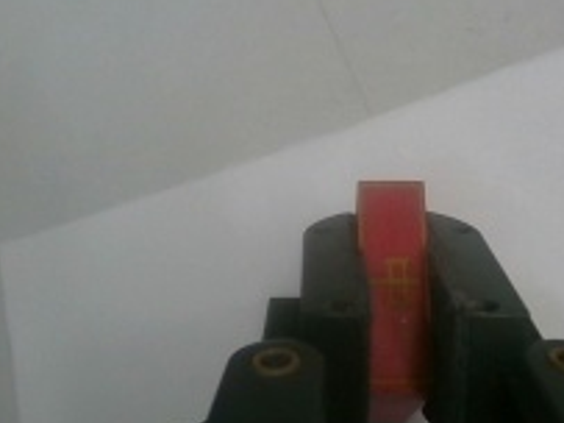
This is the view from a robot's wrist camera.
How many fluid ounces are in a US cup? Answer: There are 8 fluid ounces in a US cup.
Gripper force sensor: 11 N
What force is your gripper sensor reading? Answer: 11 N
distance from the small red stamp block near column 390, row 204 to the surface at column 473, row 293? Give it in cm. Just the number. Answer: 2.6
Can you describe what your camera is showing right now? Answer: My dark gripper fingers are at the bottom right, holding a narrow red block with a yellowish marking on it. Behind them is a plain white area, with a greyish surface beyond it crossed by a thin line.
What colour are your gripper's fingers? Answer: My gripper's fingers are black.
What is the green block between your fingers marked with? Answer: The block is red, with a yellowish marking.
